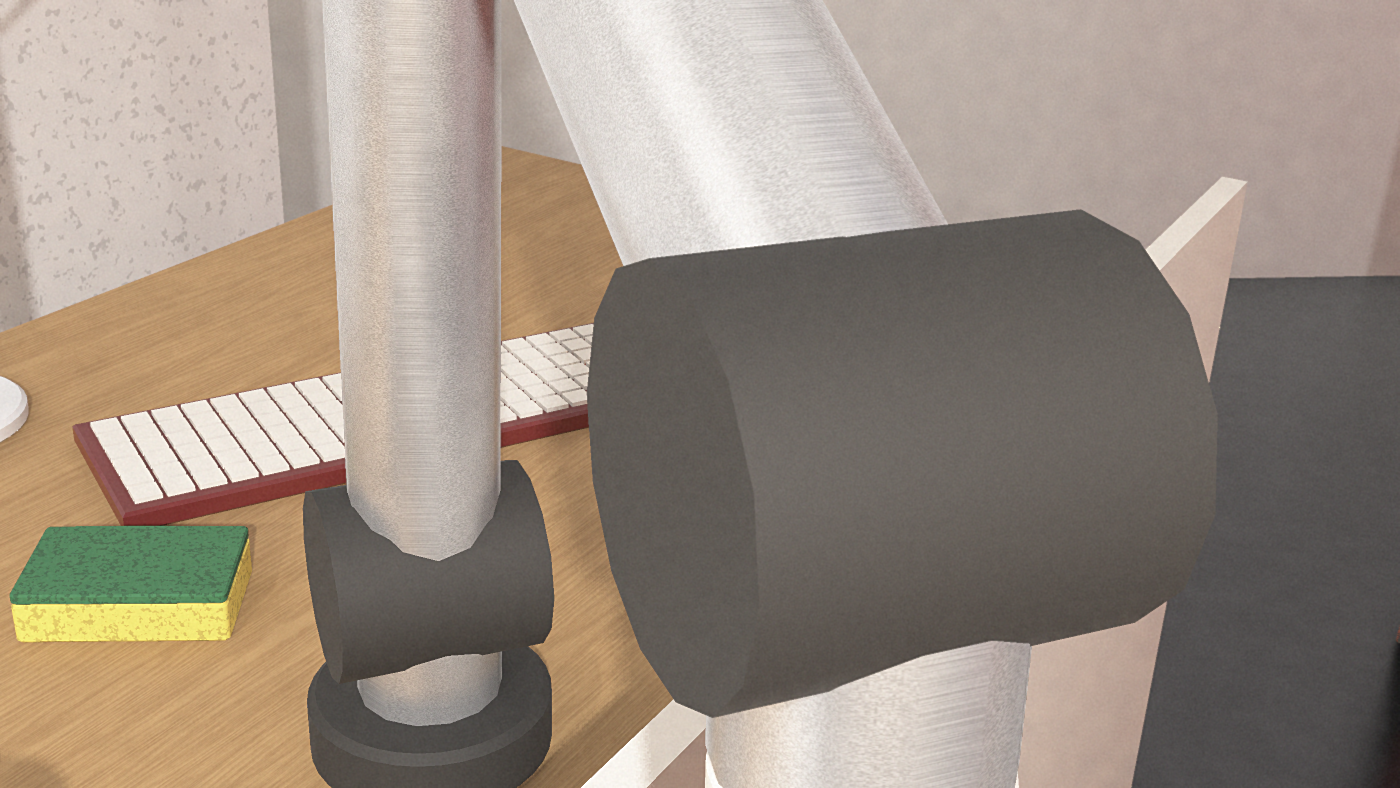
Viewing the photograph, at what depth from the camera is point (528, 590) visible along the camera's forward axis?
0.724 metres

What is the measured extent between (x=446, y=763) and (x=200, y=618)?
19.6 cm

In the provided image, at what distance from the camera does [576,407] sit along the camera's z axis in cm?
109.2

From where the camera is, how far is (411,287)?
64.5 centimetres

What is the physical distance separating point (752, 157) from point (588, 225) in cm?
113.1

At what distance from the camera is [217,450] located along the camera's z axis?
1012 mm

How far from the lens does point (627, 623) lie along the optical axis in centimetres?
88.9

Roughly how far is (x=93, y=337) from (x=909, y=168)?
98.4cm

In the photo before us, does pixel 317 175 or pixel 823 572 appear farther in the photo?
pixel 317 175

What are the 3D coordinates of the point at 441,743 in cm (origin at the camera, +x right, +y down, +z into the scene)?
(-11.6, 15.6, 73.5)

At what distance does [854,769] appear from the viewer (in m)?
0.315

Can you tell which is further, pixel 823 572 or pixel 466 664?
pixel 466 664

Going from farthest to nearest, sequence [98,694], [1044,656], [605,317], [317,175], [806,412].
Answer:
[317,175], [1044,656], [98,694], [605,317], [806,412]

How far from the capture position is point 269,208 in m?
1.840

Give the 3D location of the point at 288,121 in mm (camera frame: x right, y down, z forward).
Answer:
(-884, -586, 3530)

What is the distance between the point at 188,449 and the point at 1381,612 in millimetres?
2219

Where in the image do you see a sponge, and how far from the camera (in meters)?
(132, 584), 0.851 meters

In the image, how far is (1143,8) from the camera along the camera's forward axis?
368.8 cm
